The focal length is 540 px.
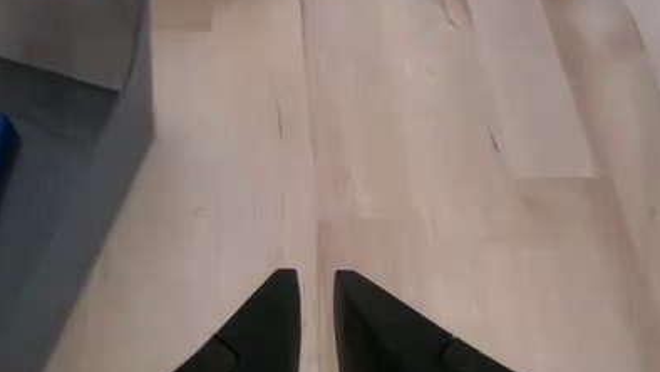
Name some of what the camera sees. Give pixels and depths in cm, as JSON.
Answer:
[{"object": "bare wooden tabletop", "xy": [466, 183], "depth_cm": 25.2}, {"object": "dark translucent bin", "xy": [87, 0], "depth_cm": 20.2}]

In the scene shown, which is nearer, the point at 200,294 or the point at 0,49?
the point at 200,294

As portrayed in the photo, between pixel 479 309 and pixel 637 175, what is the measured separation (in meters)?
0.109

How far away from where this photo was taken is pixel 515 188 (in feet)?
0.837

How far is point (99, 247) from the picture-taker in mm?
208

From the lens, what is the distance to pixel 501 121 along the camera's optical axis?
27.2cm

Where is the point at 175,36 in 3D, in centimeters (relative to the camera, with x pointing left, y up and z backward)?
(7.8, 7.5, -26.6)

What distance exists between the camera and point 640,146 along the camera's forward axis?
0.911ft

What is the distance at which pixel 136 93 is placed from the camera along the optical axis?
19.0cm

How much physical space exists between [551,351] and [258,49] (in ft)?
0.614

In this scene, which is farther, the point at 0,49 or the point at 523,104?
the point at 523,104

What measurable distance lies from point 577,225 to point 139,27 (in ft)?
0.657

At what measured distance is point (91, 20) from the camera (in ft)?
0.695

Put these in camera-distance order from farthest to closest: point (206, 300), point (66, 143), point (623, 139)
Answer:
point (623, 139), point (66, 143), point (206, 300)

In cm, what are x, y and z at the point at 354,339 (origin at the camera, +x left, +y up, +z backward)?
(-0.4, -2.5, -8.8)

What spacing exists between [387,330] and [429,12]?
252 mm

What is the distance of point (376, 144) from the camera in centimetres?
25.4

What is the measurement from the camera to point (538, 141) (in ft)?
0.885
